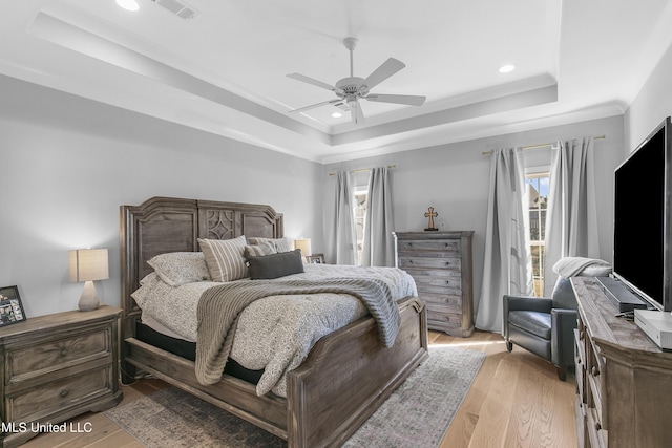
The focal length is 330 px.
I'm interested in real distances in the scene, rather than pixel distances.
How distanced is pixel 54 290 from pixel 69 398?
876mm

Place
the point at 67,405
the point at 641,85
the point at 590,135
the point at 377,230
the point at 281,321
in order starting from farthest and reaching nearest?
the point at 377,230, the point at 590,135, the point at 641,85, the point at 67,405, the point at 281,321

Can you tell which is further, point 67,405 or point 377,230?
point 377,230

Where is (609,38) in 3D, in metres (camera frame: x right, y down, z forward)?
(1.86, -1.26, 2.23)

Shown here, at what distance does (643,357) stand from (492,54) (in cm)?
278

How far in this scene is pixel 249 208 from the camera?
170 inches

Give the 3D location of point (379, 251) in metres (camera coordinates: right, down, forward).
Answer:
(0.68, 0.42, 5.09)

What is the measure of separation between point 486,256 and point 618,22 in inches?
108

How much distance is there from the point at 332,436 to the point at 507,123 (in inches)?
154

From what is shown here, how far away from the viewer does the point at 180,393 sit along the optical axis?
2.76m

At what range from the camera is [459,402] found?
2.56m

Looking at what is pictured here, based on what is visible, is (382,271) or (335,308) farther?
(382,271)

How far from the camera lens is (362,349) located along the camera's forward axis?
2316 mm

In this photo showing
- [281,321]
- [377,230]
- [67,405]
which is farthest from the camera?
[377,230]

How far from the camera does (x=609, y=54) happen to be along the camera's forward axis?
8.01 feet

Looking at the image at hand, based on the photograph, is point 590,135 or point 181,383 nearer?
point 181,383

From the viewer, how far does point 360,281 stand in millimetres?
2574

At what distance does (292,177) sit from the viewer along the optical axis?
521cm

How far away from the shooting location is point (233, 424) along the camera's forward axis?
231 cm

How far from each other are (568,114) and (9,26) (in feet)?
16.3

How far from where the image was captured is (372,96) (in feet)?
9.00

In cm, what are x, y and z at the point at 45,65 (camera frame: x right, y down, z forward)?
(-226, -124, 256)

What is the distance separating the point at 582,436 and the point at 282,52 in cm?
346
